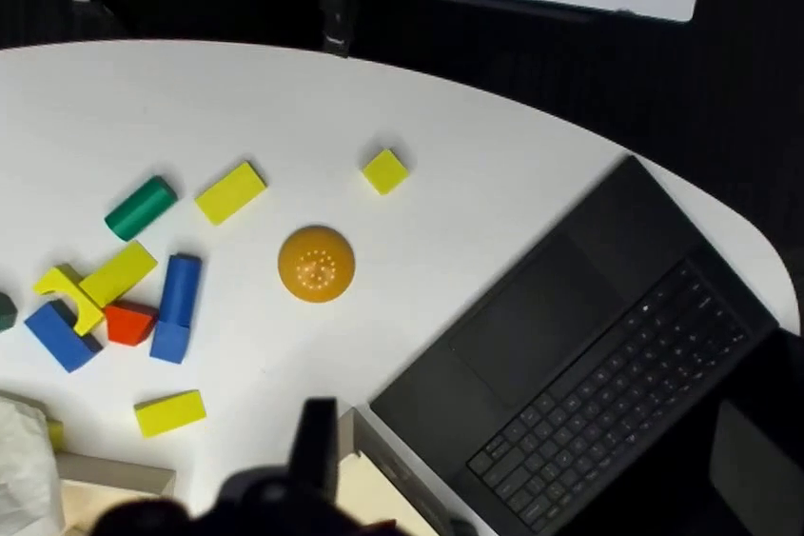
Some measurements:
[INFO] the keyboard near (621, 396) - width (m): 0.113
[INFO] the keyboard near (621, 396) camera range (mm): 678
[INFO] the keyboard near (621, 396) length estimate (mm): 284
